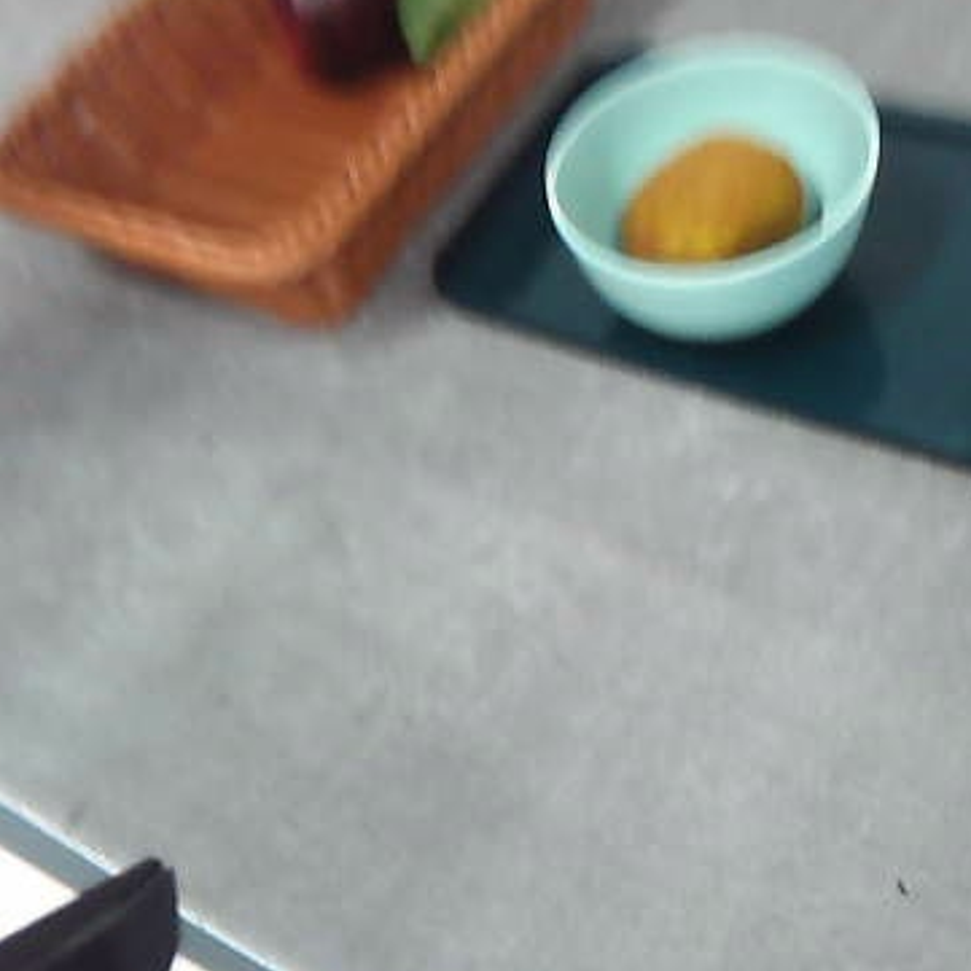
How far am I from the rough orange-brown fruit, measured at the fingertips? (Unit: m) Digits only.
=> 0.363
